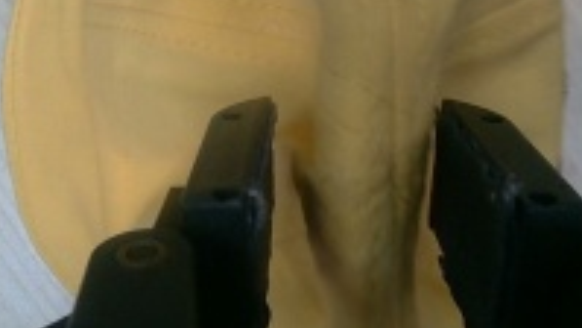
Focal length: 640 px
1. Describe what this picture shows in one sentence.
Two black gripper jaws are held apart on either side of a raised fold in a yellow fabric hat, which lies on a pale surface.
2. Let me know the depth of the surface at (156, 127).
136 millimetres.
3. How far back from the yellow hat at (156, 24) is the surface at (10, 203) along the optical axis?
Just about 86 millimetres.
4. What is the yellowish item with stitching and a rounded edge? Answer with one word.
Hat
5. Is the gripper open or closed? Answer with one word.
Open
